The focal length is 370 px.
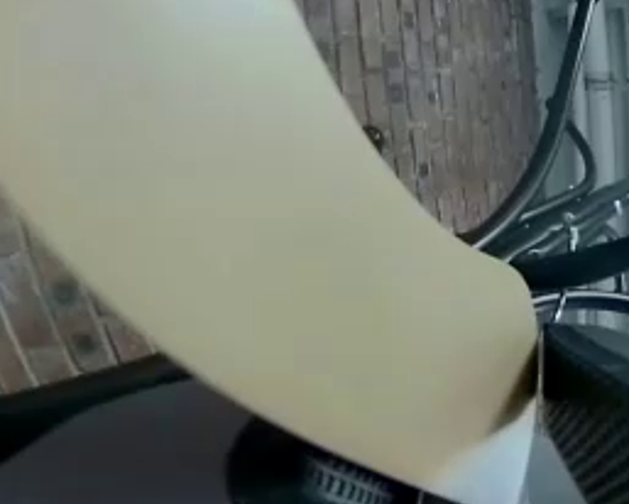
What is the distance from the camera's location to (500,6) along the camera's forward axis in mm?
881

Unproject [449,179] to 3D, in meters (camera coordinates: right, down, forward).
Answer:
(0.335, -0.178, 0.903)

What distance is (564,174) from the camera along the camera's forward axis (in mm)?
1139

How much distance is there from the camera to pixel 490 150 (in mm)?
979

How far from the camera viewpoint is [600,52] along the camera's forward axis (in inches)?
31.56

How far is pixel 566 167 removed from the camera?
1.123m

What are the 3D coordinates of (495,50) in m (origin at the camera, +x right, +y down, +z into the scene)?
(0.507, -0.604, 0.905)

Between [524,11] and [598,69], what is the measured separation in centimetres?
36.2

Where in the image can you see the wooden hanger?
(126, 6)

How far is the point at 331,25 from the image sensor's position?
0.634 m

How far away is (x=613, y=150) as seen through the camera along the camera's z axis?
2.978 feet

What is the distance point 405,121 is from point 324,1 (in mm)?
314

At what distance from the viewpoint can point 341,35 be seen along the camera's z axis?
65.0cm

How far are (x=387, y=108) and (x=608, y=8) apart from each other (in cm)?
95.2
